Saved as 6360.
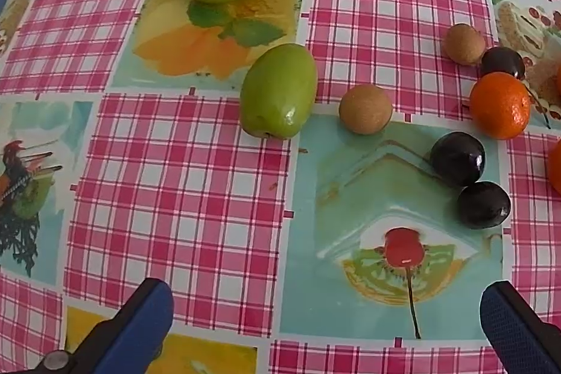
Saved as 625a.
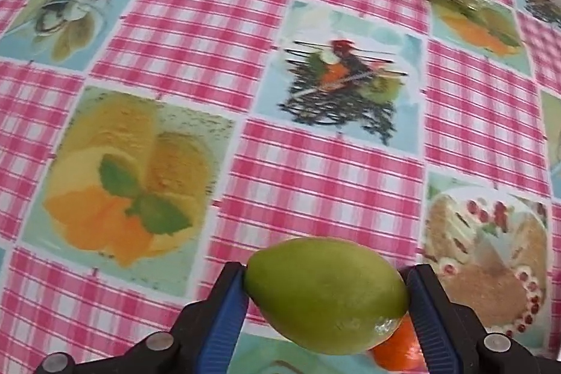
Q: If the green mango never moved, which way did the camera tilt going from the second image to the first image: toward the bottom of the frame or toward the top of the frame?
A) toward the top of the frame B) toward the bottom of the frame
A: B)
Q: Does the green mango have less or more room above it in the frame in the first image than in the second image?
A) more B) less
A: B)
